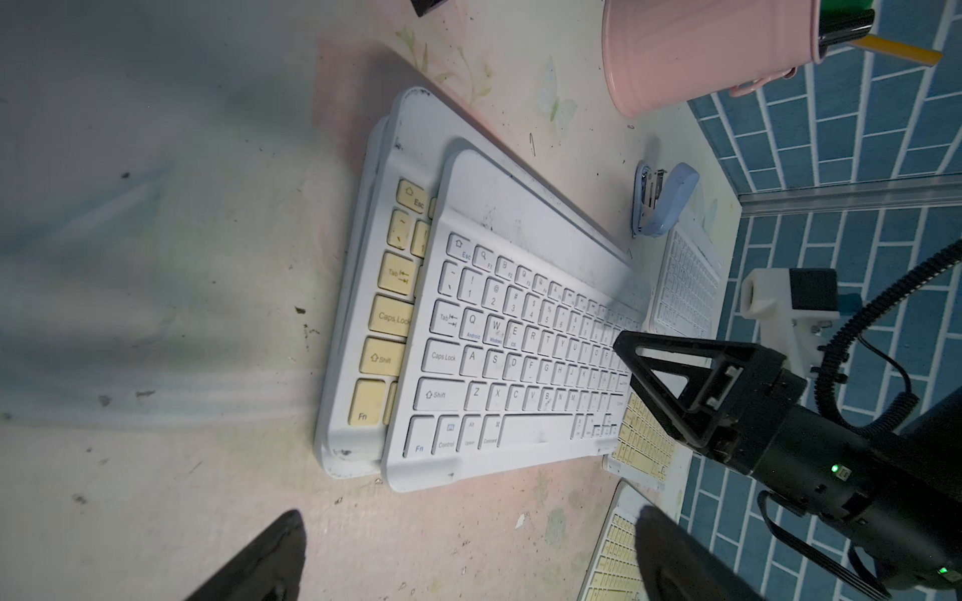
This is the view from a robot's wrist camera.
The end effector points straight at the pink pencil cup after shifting fourteen centimetres to the right and thirteen centimetres up.
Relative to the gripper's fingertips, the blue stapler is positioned seventeen centimetres to the right, four centimetres up and twenty-four centimetres forward.
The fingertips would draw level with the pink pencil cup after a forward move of twenty centimetres.
